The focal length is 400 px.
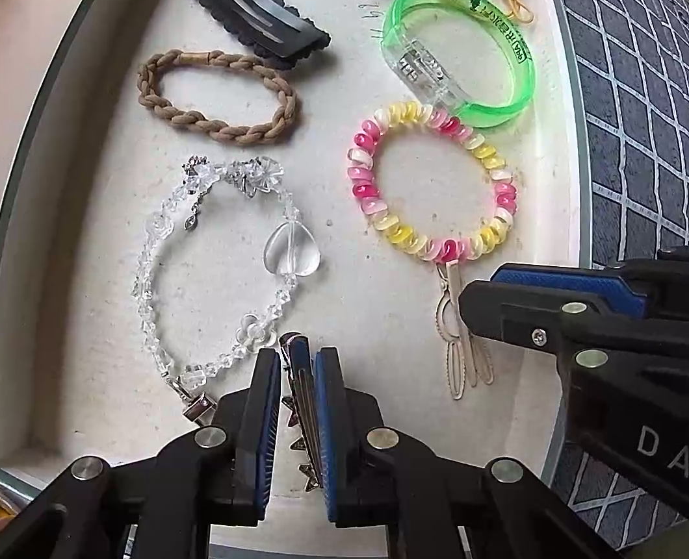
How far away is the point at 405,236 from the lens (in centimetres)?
14.8

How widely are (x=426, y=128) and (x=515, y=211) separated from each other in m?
0.052

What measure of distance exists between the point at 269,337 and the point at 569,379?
0.101m

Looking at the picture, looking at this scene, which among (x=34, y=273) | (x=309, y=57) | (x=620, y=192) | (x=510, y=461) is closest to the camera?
(x=510, y=461)

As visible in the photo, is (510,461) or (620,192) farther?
(620,192)

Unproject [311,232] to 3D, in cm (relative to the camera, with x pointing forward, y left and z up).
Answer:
(14.6, 1.2, 1.7)

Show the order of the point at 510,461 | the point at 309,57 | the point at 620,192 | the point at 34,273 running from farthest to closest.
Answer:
the point at 620,192 > the point at 309,57 > the point at 34,273 > the point at 510,461

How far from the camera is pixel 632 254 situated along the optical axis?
0.188 m

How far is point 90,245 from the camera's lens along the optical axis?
130 millimetres

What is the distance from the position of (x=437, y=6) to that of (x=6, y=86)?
1.144 ft

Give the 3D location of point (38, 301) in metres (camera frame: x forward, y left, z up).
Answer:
(0.120, 0.115, -0.010)

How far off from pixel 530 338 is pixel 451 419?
0.064m

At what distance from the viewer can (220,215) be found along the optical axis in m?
0.140

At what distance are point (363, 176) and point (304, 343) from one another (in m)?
0.064

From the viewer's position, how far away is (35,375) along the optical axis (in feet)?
0.392

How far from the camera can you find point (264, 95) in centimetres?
14.5

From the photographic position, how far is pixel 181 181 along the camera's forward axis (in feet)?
0.451

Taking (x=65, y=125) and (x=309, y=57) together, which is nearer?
(x=65, y=125)

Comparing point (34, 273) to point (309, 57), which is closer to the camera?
point (34, 273)

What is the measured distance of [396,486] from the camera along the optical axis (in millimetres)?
70

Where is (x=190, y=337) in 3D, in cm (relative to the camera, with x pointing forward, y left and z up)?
(13.6, 5.5, -2.2)

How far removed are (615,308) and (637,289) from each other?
13mm

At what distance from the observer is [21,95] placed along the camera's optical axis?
0.229 m
